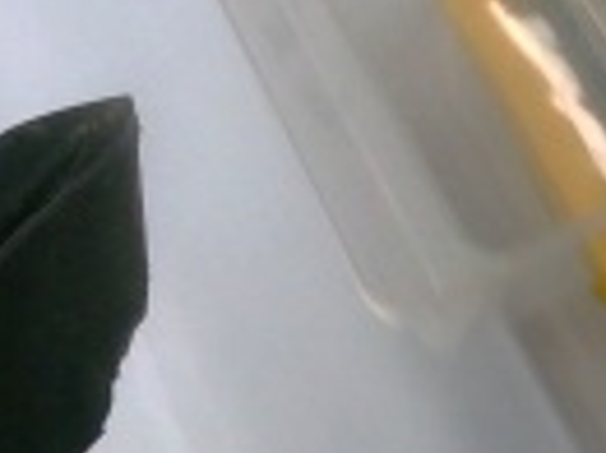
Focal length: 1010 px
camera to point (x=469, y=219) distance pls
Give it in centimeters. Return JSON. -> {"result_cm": 32.6}
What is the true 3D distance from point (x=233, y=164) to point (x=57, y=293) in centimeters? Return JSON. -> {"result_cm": 25.4}
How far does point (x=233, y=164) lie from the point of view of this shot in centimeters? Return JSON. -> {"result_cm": 33.5}
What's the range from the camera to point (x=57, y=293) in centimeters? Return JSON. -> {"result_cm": 8.2}
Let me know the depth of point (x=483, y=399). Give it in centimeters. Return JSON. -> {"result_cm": 31.1}
